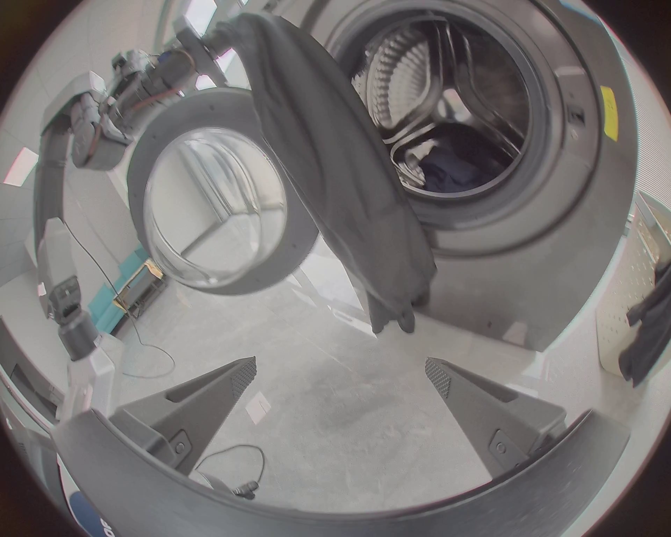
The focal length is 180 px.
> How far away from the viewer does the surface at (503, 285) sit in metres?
0.250 meters
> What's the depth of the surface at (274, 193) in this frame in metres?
0.314 meters
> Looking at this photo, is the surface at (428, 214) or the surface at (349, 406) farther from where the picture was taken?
the surface at (349, 406)
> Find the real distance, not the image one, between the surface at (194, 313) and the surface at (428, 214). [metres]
1.350 meters
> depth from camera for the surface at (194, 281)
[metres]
0.366 meters
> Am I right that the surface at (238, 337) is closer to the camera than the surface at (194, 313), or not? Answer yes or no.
yes
